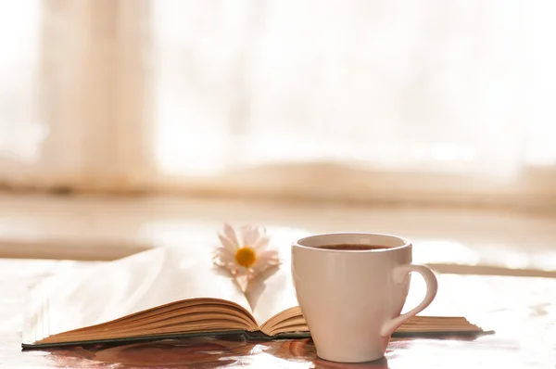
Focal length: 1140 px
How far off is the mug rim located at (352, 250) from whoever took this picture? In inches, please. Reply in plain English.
The mug rim located at (352, 250) sits 30.3 inches from the camera.
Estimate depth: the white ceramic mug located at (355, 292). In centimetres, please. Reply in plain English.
Looking through the camera, the white ceramic mug located at (355, 292) is about 75.8 centimetres away.
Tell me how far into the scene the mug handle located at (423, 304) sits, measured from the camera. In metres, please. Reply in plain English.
Measured from the camera, the mug handle located at (423, 304) is 0.767 metres away.
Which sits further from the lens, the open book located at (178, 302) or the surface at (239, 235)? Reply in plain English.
Of the surface at (239, 235) and the open book located at (178, 302), the one farther from the camera is the surface at (239, 235).
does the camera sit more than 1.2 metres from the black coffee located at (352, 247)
no
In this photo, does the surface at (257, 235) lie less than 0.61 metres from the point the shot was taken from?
no
